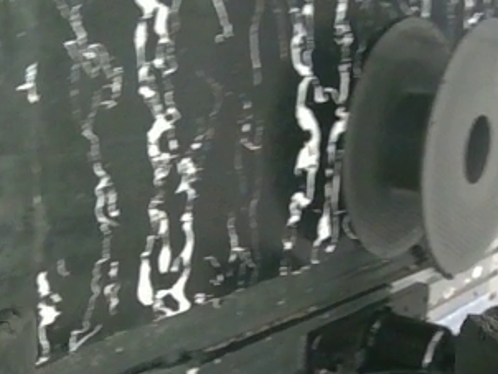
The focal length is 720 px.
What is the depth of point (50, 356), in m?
0.348
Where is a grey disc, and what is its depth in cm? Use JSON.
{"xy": [479, 106], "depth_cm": 54.4}
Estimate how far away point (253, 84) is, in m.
0.430
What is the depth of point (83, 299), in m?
0.357
